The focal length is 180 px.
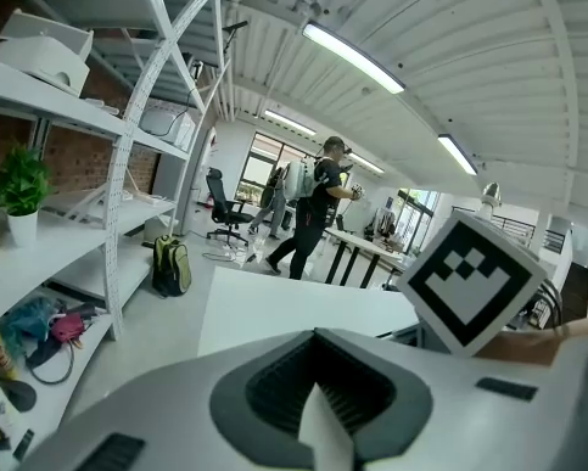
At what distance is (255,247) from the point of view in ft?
9.847

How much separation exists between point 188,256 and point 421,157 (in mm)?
4682

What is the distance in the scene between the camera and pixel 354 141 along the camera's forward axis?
375.6 cm

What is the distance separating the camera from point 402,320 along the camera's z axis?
1.168 feet

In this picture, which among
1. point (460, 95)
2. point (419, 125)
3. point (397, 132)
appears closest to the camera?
point (460, 95)

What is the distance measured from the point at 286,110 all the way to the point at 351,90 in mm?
1817

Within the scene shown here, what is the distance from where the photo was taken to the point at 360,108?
2.744 meters

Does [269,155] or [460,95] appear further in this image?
[269,155]

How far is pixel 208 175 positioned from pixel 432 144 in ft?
12.789

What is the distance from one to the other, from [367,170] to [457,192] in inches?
95.47

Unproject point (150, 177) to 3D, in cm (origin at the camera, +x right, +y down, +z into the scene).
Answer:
(-182.4, -73.7, 200.4)

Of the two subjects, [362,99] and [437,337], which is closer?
[437,337]

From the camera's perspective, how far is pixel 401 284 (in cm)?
10.8

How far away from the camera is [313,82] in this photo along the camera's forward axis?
8.134 feet

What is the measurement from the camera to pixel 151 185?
2097 millimetres

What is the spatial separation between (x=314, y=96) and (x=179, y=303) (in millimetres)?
3667

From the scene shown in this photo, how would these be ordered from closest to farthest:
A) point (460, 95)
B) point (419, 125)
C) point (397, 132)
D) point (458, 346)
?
point (458, 346)
point (460, 95)
point (419, 125)
point (397, 132)

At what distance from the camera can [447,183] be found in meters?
3.646

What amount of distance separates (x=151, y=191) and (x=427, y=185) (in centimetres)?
593.6

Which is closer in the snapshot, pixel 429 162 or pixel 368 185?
pixel 429 162

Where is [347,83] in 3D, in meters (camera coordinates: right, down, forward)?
(0.743, -2.294, 2.232)

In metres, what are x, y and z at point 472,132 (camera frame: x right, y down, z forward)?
(2.595, -1.585, 1.786)

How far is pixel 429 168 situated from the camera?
3.640m
